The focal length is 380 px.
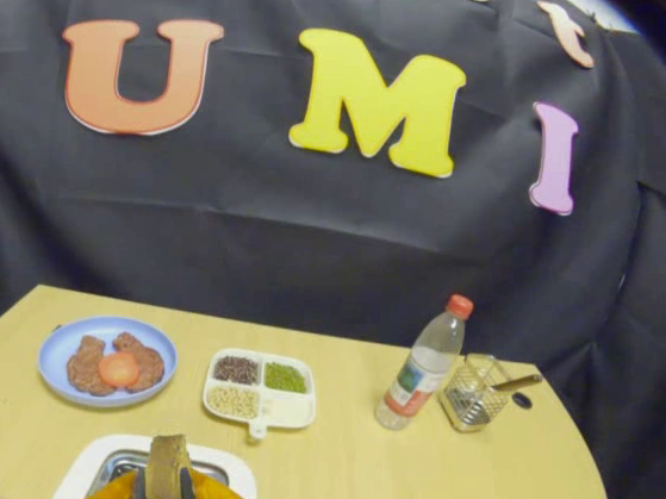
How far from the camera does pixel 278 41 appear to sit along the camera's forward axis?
0.672 meters

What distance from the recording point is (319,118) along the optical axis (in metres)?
0.744

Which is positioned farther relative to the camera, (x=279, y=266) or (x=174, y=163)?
(x=279, y=266)

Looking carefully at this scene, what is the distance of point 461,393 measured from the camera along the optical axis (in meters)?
0.583

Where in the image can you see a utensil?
(477, 390)

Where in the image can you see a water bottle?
(423, 363)

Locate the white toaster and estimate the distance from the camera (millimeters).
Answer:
(92, 471), 158 millimeters

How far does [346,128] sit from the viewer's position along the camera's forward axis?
0.765 metres

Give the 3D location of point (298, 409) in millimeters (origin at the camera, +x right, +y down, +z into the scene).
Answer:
(-35, 249, 490)

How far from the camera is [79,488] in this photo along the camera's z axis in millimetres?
141

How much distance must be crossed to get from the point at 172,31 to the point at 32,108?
0.333 metres

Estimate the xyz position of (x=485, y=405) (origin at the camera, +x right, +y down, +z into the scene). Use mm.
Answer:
(276, 262, 546)

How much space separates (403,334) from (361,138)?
51.8 centimetres

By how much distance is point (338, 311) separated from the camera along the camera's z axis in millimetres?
863

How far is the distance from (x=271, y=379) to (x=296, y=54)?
0.693 metres

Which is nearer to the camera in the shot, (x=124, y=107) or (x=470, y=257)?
(x=124, y=107)

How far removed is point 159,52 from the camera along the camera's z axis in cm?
61.2

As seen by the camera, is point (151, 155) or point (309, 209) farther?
point (309, 209)

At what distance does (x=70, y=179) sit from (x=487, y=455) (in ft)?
3.163

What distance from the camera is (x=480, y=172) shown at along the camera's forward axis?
2.763ft
